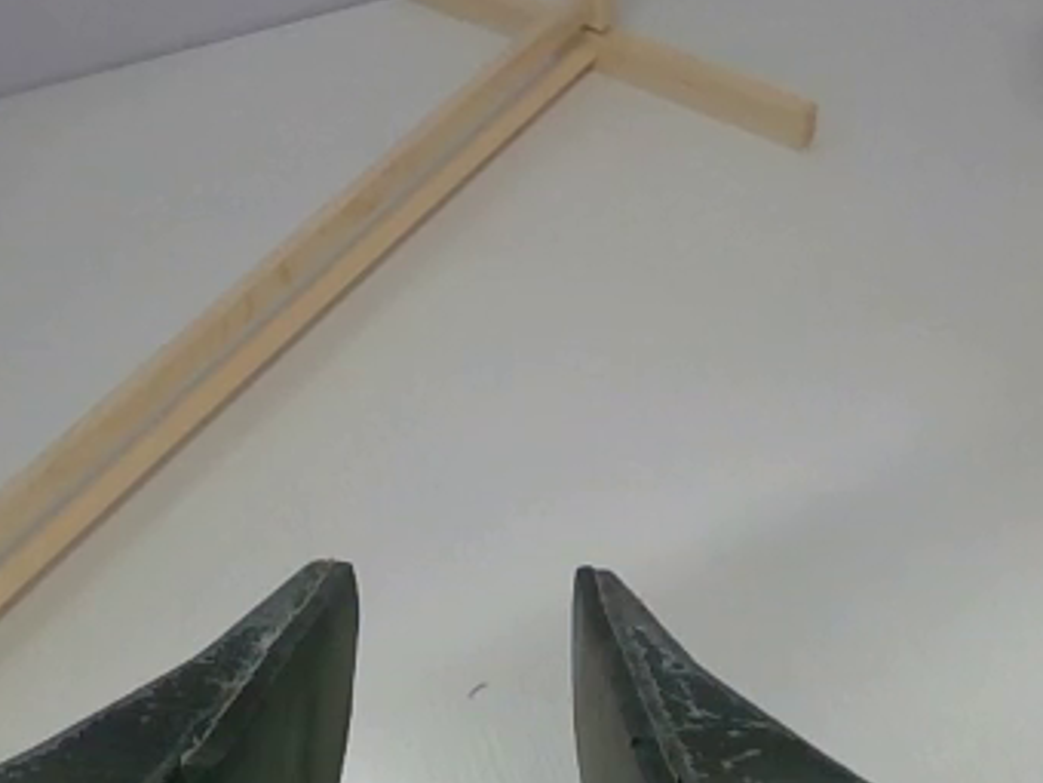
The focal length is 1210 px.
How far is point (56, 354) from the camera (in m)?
0.566
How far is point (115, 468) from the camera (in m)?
0.499
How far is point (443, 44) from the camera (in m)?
0.688
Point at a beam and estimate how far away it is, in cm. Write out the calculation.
Location: (133, 428)
Opposite edges: (123, 384), (177, 443)
Apparent size = √((177 - 123)² + (443 - 384)²) = 80 px
Physical size ≈ 3.4 cm
Depth = focal length · physical size / apparent size = 1210 · 3.4 / 80 = 51.4 cm
